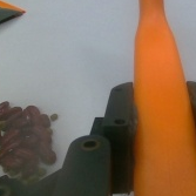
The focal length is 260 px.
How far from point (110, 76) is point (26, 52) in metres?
0.095

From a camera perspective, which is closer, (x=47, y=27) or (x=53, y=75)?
(x=53, y=75)

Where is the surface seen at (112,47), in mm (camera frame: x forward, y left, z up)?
(244, -14, 49)

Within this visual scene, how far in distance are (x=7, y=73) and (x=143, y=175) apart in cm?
19.2

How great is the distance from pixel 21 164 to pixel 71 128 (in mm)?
38

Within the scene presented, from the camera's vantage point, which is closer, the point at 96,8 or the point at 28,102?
the point at 28,102

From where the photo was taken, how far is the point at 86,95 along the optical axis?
203 millimetres

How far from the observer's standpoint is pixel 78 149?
2.79 inches

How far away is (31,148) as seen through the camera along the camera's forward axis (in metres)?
0.172

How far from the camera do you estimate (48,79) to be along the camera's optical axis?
8.84 inches

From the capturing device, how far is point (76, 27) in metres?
0.280

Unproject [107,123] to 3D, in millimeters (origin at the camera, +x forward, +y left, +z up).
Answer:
(79, -3, -8)

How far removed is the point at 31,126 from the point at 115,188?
11.8 cm

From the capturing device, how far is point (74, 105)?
198mm

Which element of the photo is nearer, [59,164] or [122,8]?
[59,164]

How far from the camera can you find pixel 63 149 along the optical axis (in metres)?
0.172

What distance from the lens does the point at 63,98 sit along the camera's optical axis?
206mm
